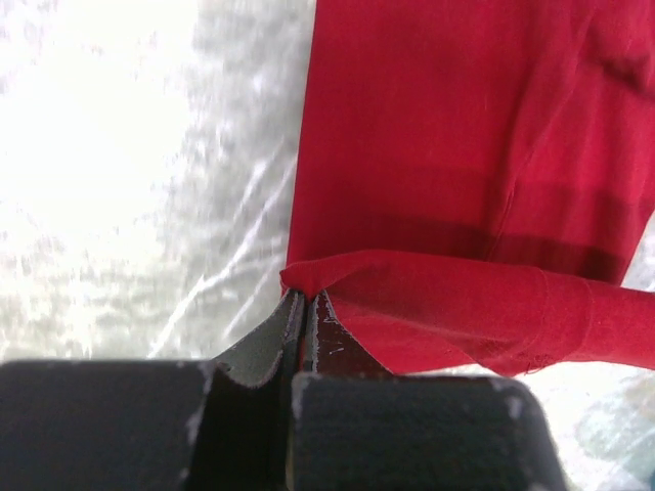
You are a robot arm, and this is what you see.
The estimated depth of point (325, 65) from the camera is 17 centimeters.
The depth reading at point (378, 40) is 17 centimeters.
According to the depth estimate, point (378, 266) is 16 centimeters from the camera.
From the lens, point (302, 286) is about 14 centimeters away.
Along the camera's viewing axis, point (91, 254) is 19 centimeters out.
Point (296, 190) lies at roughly 20 centimeters from the camera.
